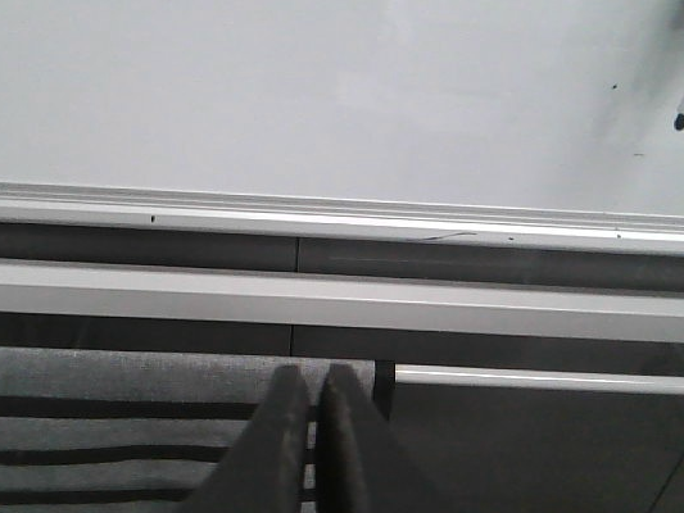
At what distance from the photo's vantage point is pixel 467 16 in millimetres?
242

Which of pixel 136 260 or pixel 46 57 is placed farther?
pixel 136 260

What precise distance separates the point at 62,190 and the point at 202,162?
0.215 feet

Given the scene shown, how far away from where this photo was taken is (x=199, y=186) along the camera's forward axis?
0.283m

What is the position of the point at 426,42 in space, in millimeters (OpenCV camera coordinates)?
(33, -84, 247)

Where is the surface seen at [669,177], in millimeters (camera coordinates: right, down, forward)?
(145, -35, 288)

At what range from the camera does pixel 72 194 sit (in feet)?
0.923

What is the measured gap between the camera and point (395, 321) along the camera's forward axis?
0.330 meters

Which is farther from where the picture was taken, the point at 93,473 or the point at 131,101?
the point at 93,473

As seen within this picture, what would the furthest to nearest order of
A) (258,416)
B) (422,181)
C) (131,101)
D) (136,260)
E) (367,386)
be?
(367,386), (136,260), (422,181), (131,101), (258,416)

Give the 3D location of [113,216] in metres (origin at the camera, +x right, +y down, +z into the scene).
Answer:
(-0.104, -0.018, 0.283)

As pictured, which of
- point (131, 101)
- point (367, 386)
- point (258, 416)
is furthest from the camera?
point (367, 386)

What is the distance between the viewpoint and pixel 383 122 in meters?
0.267

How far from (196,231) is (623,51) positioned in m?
0.199

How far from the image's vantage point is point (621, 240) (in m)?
0.303

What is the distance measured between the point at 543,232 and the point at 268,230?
5.03 inches

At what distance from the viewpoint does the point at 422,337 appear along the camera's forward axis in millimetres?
349

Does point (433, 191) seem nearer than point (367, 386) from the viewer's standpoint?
Yes

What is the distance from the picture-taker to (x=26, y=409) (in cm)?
35.6

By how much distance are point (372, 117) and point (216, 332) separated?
14.7 cm

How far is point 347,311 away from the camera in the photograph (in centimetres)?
32.4

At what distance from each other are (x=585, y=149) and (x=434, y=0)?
0.096m

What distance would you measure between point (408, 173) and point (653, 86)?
0.341 ft
